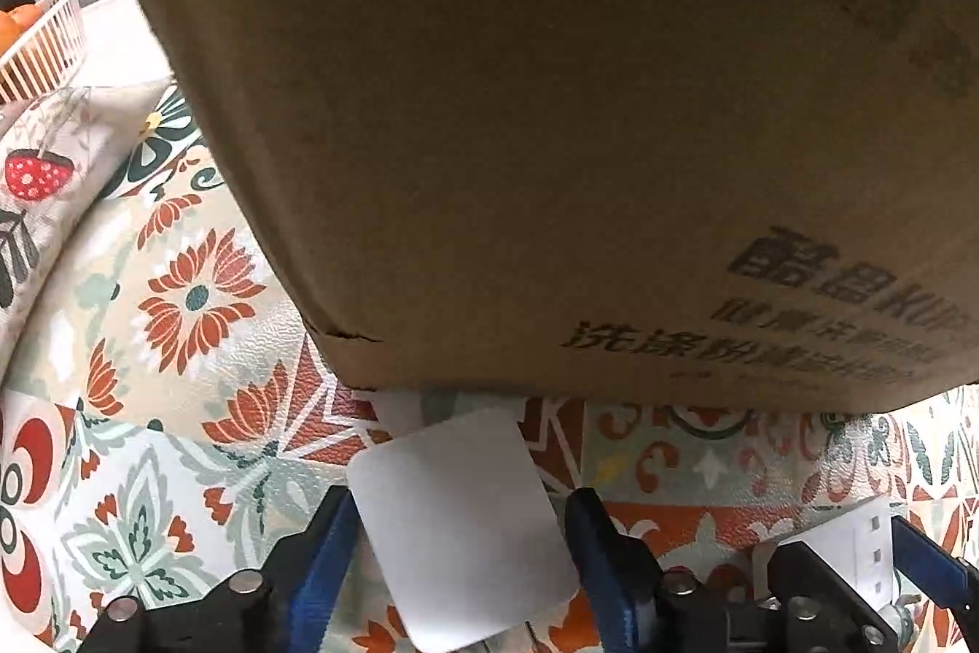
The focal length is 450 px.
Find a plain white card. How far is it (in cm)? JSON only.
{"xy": [459, 521], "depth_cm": 10.3}
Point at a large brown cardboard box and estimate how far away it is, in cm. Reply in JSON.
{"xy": [719, 146], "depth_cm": 3.3}
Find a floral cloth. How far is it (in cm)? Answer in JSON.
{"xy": [172, 426], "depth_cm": 12.6}
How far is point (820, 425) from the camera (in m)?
0.138
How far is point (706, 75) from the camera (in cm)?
2.6
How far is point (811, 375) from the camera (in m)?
0.093
